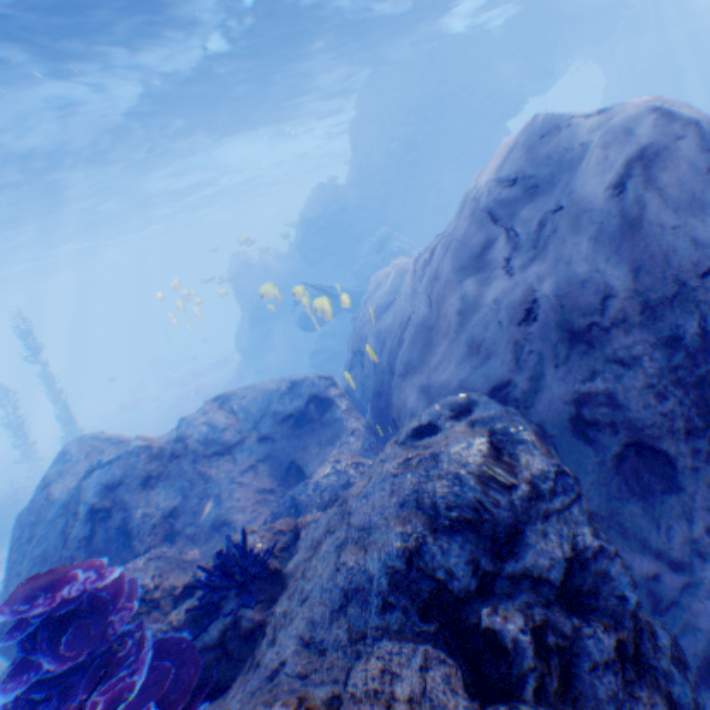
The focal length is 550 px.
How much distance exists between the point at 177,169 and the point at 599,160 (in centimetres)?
3154

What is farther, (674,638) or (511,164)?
(511,164)

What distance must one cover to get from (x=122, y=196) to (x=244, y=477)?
31.5 meters

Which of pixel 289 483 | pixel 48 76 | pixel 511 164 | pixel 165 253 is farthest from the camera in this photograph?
pixel 165 253

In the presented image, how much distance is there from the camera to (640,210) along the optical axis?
401 centimetres

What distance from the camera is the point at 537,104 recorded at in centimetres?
6730

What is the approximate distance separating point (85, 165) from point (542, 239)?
83.7ft

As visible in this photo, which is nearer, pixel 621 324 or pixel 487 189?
pixel 621 324

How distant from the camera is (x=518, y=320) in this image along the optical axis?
15.6 ft

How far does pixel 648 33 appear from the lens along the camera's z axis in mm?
28751

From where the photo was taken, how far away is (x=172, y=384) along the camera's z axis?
4153cm

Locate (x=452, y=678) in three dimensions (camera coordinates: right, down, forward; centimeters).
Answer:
(42, 132, 249)

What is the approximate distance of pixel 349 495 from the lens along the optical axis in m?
4.00

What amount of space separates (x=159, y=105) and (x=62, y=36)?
7303 millimetres

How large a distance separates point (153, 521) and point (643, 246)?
6.02 m

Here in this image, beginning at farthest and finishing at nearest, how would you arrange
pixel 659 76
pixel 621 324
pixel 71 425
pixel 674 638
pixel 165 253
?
1. pixel 165 253
2. pixel 659 76
3. pixel 71 425
4. pixel 621 324
5. pixel 674 638

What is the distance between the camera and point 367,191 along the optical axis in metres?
27.3

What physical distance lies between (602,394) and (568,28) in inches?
1261

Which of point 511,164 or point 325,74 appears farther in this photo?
point 325,74

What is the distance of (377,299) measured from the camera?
10750 mm

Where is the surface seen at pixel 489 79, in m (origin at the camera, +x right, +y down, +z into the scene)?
(7.05, -14.45, 26.84)

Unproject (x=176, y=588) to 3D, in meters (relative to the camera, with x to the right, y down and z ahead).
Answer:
(-1.43, 1.84, 4.83)

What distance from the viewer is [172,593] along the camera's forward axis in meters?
4.78
